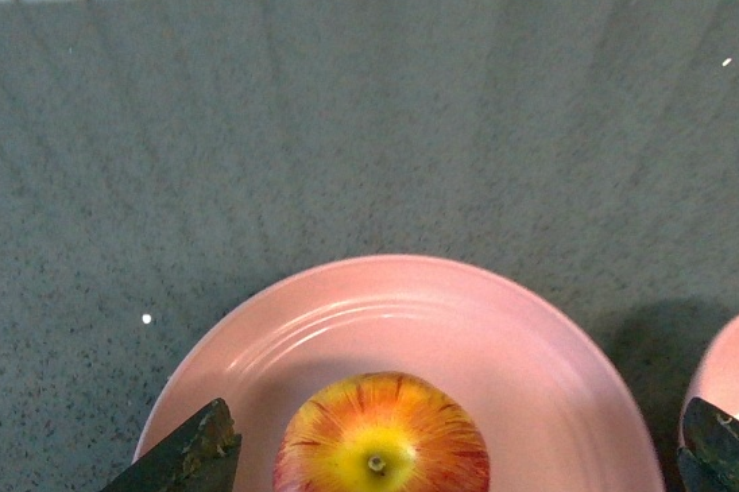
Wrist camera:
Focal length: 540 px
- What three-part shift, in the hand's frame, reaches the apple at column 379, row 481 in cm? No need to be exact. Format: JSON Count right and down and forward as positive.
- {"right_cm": -1, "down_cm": 6, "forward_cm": 3}
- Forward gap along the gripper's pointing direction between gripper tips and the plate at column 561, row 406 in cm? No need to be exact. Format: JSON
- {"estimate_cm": 10}
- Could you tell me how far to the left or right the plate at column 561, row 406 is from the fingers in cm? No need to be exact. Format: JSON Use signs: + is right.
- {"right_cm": 6}
